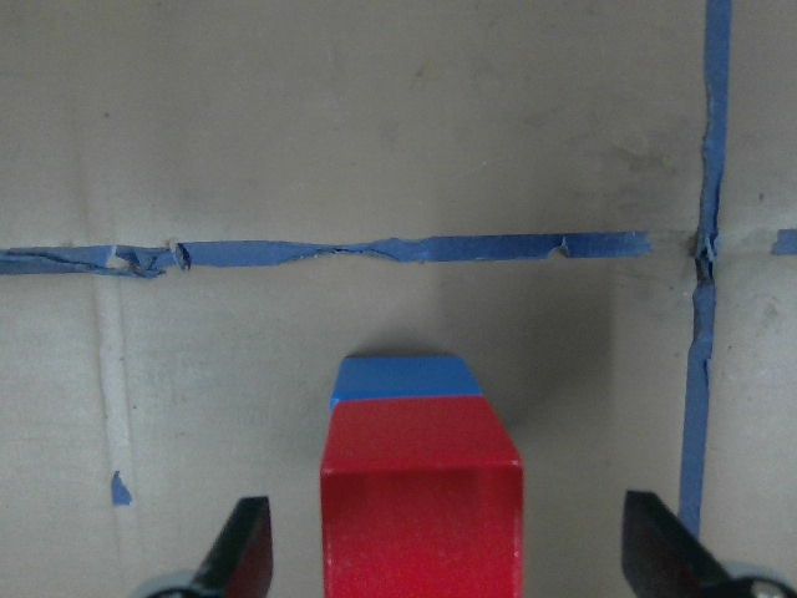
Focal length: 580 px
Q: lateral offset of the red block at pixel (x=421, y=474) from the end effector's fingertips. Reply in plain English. Measured left/right from the fingertips, the red block at pixel (x=421, y=474) sits 0.007 metres left.
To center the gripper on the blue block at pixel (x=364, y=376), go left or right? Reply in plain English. From the hand's current position, the blue block at pixel (x=364, y=376) is to the left.
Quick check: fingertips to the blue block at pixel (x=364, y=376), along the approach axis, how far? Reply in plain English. Looking down the gripper's axis, the fingertips are behind the blue block at pixel (x=364, y=376) by 0.050 metres.
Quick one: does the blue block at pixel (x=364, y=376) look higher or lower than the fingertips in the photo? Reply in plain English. The blue block at pixel (x=364, y=376) is higher in the photo.
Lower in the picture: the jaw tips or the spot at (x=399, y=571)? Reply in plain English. In the picture, the spot at (x=399, y=571) appears lower than the jaw tips.
